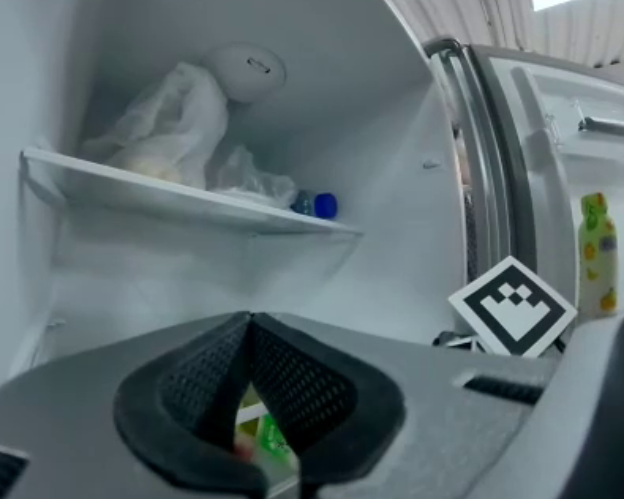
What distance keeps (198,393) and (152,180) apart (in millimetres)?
149

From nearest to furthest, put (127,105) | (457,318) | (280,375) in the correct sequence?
(280,375) → (457,318) → (127,105)

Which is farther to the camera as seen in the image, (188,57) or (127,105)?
(127,105)

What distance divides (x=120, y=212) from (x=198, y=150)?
0.21 m

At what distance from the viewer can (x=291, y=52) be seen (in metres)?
0.25

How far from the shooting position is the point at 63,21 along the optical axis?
0.06 m

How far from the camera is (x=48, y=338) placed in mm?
231

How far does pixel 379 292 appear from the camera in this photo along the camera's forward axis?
369mm

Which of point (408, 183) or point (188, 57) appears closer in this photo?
point (188, 57)

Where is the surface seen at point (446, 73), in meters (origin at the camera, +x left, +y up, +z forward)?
(-0.228, 0.260, 0.305)

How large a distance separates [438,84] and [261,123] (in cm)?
32.1

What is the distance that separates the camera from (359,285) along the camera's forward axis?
39.1 cm

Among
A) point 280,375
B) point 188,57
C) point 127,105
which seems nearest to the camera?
point 280,375

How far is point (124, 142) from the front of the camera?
0.750ft

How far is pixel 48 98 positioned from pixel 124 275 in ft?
1.10

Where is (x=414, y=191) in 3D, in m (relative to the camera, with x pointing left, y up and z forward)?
(-0.150, 0.078, 0.338)

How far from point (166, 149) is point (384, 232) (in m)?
0.33

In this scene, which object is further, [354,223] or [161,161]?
[354,223]

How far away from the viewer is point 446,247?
0.32 m

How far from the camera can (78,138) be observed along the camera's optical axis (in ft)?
0.74

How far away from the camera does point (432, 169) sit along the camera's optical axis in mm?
322

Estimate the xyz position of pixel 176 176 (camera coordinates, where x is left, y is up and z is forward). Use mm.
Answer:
(175, 93, 265)

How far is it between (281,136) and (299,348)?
484mm
